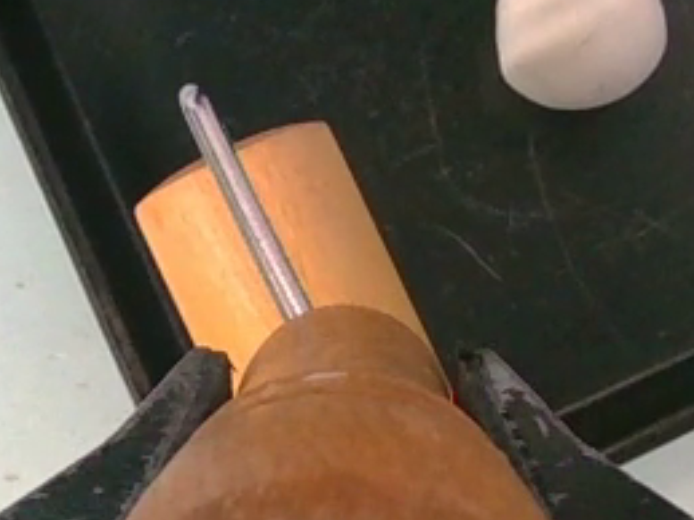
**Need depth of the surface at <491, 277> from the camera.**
0.325 m.

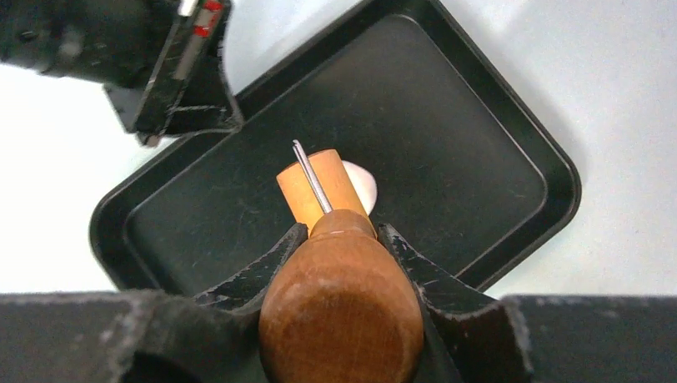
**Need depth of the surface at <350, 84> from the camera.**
0.309 m.

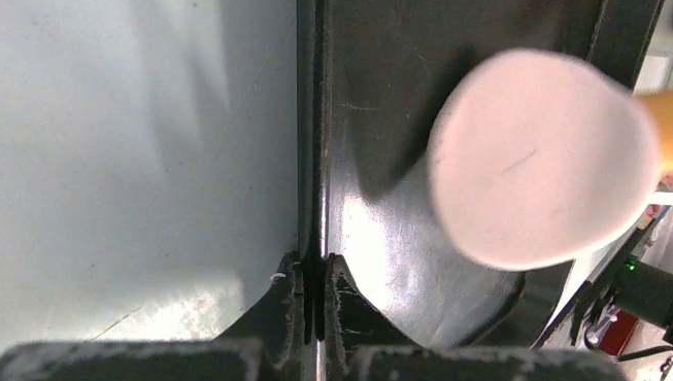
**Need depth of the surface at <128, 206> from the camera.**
0.105 m.

